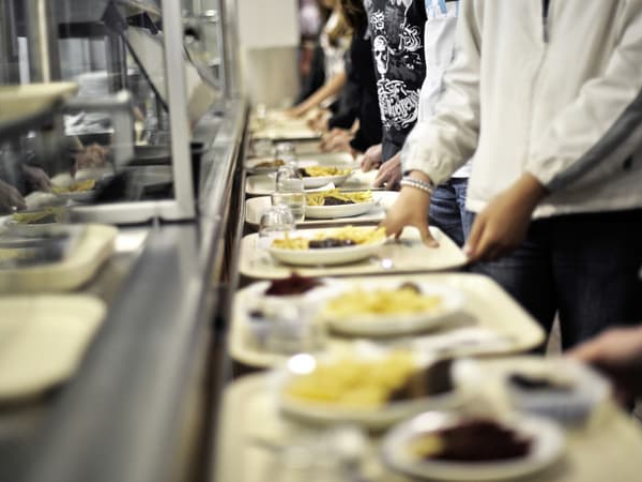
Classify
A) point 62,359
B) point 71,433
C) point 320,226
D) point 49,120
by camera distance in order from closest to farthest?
point 71,433 < point 62,359 < point 49,120 < point 320,226

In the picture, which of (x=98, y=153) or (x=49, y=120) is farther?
(x=98, y=153)

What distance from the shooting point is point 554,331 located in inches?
181

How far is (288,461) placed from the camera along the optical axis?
1055mm

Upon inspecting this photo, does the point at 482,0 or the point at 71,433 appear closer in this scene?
the point at 71,433

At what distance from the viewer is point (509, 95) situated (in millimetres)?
2065

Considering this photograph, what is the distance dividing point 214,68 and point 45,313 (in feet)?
9.32

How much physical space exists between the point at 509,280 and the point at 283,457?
1164 mm

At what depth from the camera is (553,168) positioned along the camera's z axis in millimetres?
1897

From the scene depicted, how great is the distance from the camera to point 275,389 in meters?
1.18

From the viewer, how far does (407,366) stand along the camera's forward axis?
1.21 metres

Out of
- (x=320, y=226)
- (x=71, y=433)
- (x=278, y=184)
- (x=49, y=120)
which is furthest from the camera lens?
(x=278, y=184)

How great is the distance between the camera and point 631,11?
1.89 metres

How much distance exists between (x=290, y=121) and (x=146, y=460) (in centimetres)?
675

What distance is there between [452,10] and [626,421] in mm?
2180

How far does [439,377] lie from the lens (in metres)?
1.19

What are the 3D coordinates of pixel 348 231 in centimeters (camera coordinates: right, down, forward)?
(7, -2, 225)

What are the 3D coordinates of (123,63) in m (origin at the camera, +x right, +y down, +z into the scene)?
(-0.45, -0.40, 2.15)

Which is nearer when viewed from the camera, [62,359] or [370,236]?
[62,359]

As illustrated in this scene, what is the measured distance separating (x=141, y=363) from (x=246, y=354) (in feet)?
0.83

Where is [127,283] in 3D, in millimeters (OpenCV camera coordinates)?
(-313, 69, 1527)

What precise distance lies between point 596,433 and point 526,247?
1.01 meters

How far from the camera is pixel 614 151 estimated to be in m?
1.89
